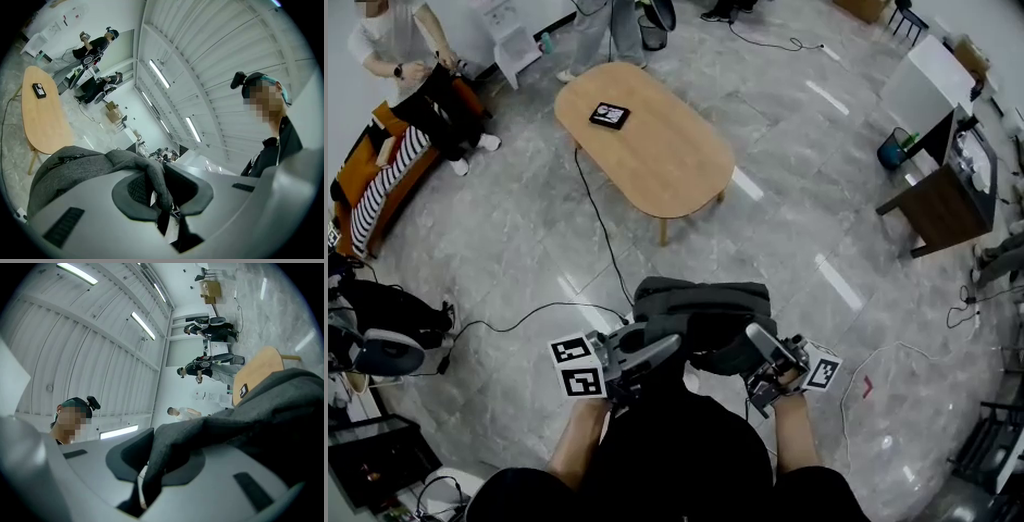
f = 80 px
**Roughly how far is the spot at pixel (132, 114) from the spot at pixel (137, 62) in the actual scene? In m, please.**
Approx. 2.86 m.

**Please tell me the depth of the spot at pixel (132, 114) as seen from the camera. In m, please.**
Approx. 4.48 m.

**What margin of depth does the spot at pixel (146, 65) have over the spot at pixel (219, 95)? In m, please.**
Approx. 1.34 m.

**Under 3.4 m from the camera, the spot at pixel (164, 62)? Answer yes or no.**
Yes.

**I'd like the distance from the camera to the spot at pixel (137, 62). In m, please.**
Approx. 2.84 m.

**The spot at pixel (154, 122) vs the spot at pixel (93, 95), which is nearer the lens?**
The spot at pixel (93, 95).

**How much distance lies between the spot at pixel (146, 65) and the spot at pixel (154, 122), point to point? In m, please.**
Approx. 3.10 m.

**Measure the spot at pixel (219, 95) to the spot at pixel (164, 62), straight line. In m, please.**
Approx. 1.57 m.

